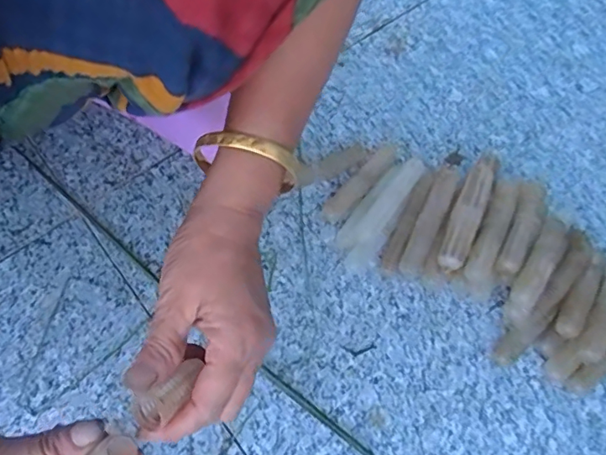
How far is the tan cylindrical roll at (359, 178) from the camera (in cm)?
48.4
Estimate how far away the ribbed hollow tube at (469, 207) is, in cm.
42.9
